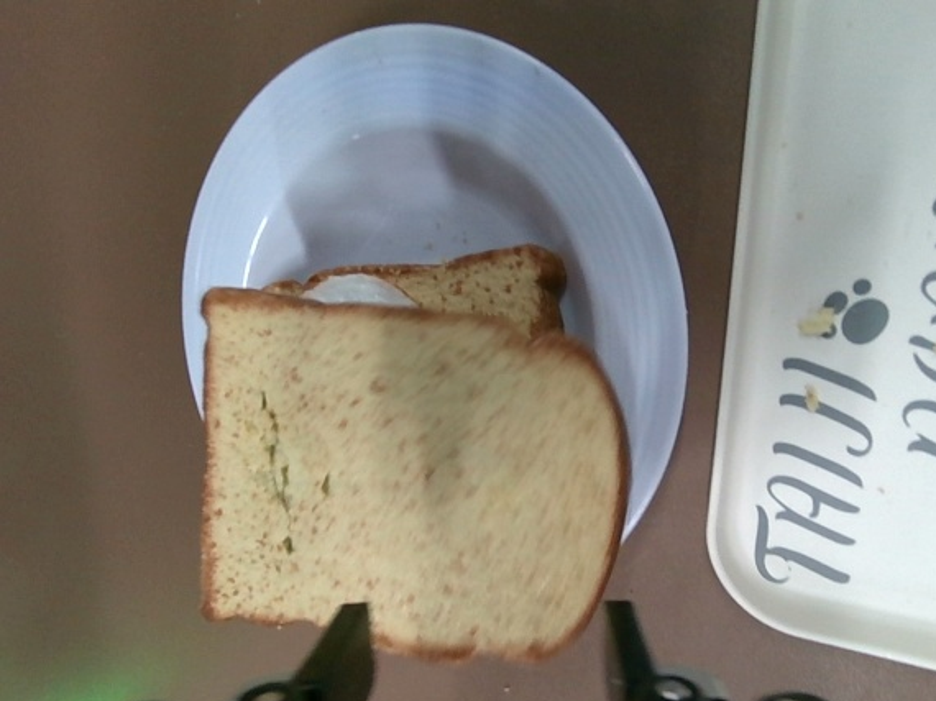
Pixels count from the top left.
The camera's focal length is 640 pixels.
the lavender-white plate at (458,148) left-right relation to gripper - left
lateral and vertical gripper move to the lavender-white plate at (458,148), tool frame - 1.3 centimetres to the left / 13.9 centimetres up
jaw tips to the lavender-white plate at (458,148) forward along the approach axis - 7.6 centimetres
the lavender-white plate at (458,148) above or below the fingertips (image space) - above
